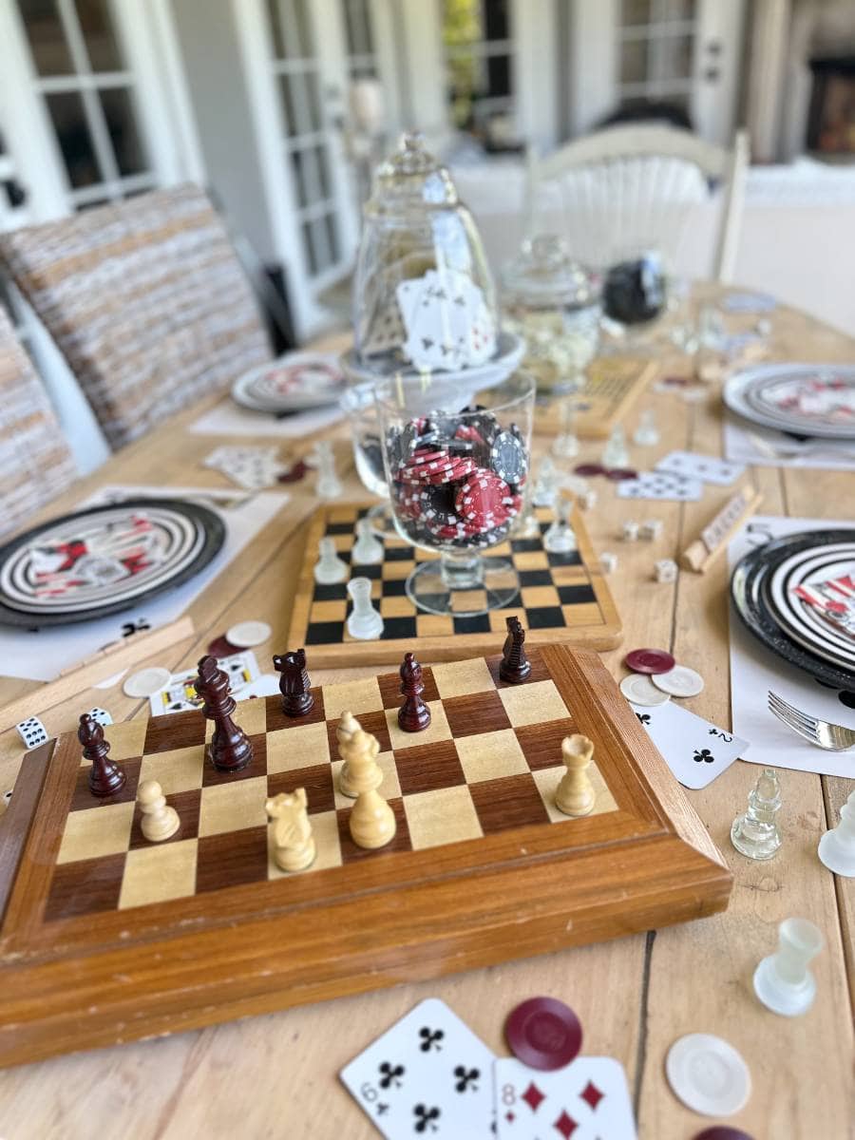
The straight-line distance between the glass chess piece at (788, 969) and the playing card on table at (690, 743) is 16 cm.
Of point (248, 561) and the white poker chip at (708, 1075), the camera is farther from point (248, 561).
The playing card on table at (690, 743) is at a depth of 66 cm.
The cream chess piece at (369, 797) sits 56 cm from the camera.
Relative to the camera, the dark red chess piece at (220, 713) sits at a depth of 62 cm.
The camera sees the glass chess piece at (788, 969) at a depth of 51 cm.
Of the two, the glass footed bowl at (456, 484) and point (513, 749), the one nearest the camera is point (513, 749).
